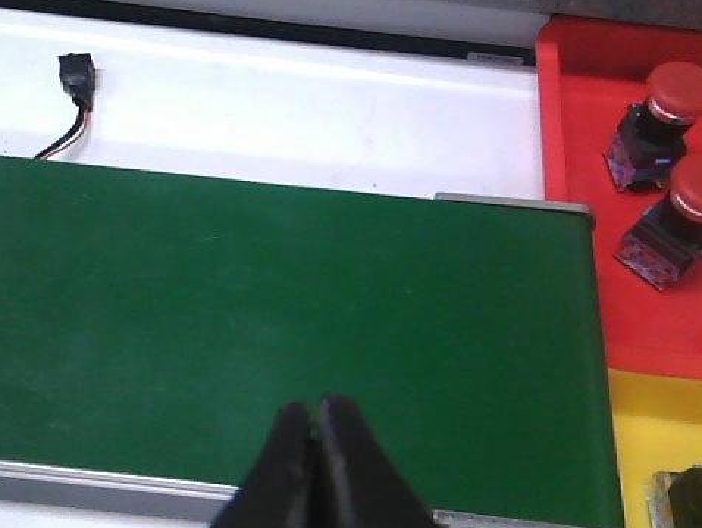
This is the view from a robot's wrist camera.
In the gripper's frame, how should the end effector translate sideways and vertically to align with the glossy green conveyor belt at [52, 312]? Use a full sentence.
Move the gripper 119 millimeters to the left and 63 millimeters down.

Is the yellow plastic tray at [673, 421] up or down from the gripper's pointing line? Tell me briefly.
Shift down.

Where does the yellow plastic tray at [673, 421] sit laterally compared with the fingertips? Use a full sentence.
In the left-right direction, the yellow plastic tray is displaced from the claw by 177 millimeters to the right.

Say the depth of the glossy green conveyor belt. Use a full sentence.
Relative to the camera, the glossy green conveyor belt sits at a depth of 319 millimeters.

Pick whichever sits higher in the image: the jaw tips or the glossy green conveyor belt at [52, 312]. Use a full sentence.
In the image, the glossy green conveyor belt at [52, 312] appears higher than the jaw tips.

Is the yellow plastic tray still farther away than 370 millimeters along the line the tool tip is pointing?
No

